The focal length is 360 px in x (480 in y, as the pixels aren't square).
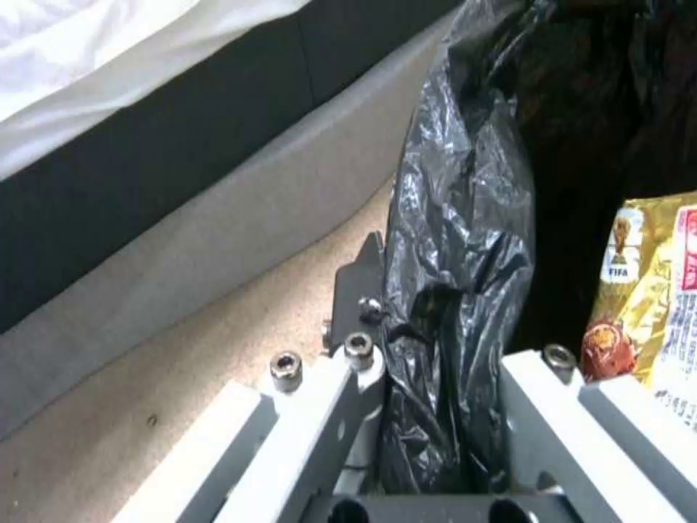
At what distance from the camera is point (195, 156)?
17.33 inches

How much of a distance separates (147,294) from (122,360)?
92 millimetres

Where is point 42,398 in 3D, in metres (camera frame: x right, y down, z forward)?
(-0.423, 0.140, 0.484)

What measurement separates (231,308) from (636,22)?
0.492 m

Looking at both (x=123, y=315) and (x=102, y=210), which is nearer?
(x=102, y=210)

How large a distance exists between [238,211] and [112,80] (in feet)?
0.613

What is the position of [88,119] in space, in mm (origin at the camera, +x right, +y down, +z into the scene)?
(-260, -109, 350)

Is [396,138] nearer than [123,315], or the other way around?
[123,315]

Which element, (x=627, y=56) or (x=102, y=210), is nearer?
(x=627, y=56)

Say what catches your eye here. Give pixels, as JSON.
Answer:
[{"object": "black bag", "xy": [457, 240]}]

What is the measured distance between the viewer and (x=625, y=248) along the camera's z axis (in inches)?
7.57

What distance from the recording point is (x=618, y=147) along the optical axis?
183 mm

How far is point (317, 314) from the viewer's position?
491mm

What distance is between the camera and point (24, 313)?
0.389 metres

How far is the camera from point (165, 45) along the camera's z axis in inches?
13.64

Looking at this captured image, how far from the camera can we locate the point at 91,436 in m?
0.444

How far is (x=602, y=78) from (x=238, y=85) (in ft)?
1.295

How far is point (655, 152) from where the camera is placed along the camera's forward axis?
0.177 meters
